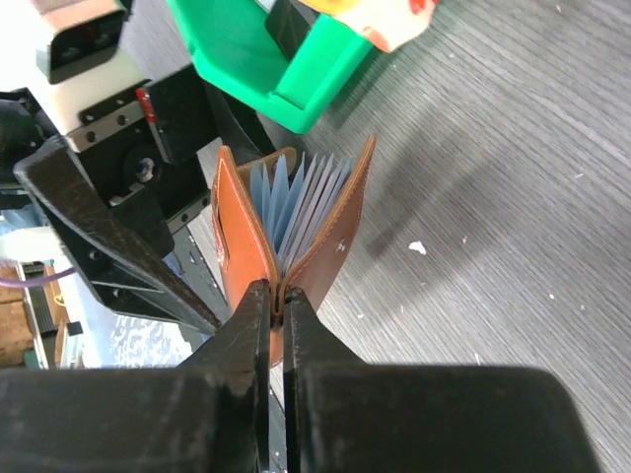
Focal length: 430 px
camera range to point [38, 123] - 11in
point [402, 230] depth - 9in
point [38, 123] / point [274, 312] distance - 10in
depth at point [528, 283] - 8in
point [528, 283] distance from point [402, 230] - 3in
